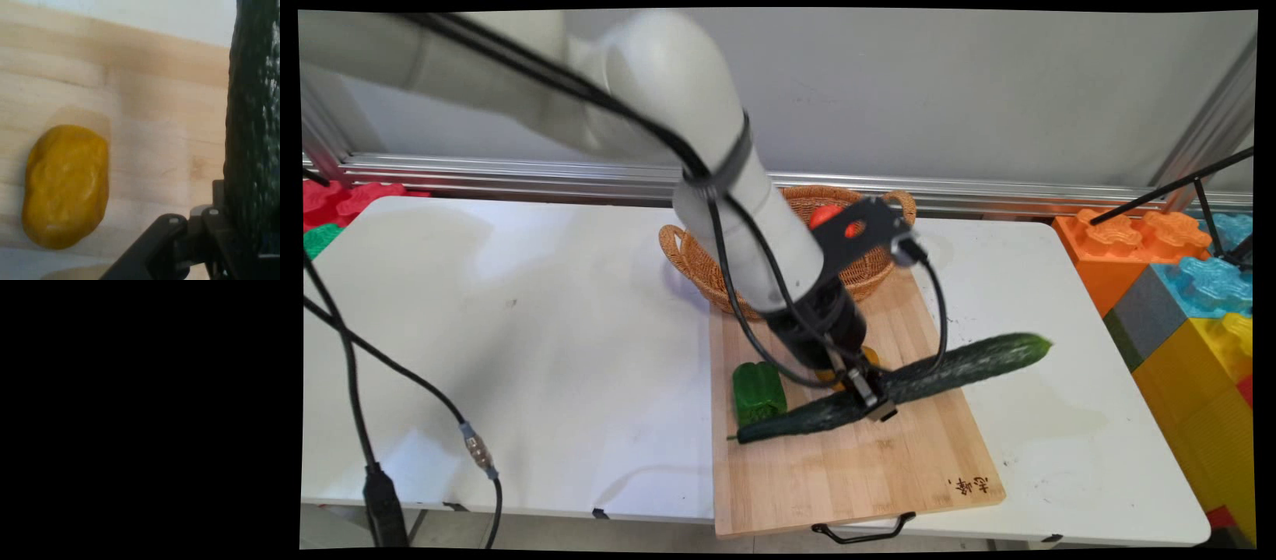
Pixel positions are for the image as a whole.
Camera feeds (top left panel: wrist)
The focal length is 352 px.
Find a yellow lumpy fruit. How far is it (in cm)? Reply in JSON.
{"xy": [67, 187], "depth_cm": 25.6}
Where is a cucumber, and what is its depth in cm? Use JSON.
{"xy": [265, 117], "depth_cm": 13.9}
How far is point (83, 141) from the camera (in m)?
0.269
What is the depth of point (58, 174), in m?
0.256
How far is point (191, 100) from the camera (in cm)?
33.9
